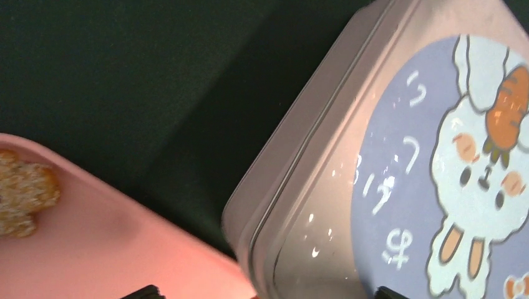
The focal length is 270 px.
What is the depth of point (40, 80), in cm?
12.3
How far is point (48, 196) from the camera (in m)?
0.117
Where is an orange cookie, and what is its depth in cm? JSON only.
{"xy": [30, 192], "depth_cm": 11.3}
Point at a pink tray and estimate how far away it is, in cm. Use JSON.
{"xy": [103, 249], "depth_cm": 13.0}
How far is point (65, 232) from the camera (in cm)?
12.5
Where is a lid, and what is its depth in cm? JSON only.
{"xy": [408, 177], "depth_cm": 11.3}
